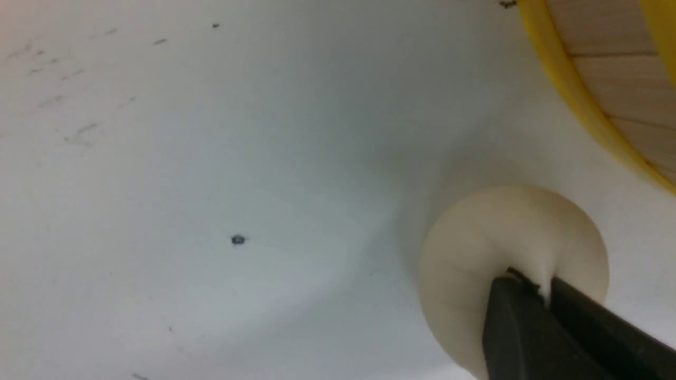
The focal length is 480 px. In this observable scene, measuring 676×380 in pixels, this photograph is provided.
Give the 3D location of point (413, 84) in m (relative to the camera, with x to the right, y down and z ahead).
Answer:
(0.020, -0.031, 0.132)

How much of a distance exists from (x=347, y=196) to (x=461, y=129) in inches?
1.50

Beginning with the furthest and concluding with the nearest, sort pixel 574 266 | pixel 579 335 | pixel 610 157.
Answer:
pixel 610 157
pixel 574 266
pixel 579 335

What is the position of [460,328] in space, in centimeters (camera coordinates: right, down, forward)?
(3.1, 3.5, 12.5)

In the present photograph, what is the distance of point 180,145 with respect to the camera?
0.137m

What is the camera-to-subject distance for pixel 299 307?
5.94 inches

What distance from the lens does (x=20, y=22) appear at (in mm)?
127

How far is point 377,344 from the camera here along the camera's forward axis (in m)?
0.155

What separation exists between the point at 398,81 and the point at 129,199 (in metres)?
0.085

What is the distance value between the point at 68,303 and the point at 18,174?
42 mm

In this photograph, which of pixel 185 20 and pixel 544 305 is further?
pixel 185 20

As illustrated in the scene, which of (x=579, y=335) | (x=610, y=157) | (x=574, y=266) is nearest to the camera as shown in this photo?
(x=579, y=335)

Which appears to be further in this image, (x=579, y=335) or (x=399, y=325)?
(x=399, y=325)

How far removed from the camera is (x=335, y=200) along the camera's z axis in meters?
0.141

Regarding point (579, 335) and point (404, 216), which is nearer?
point (579, 335)

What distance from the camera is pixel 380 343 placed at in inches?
6.09

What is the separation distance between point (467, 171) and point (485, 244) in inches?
1.03

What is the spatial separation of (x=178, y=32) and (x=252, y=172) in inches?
1.66

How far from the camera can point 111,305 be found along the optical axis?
15.0 centimetres

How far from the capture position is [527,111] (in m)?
0.135

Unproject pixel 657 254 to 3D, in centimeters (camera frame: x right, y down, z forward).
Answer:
(9.7, 1.8, 14.6)

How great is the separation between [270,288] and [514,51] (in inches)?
3.90

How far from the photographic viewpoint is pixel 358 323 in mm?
153
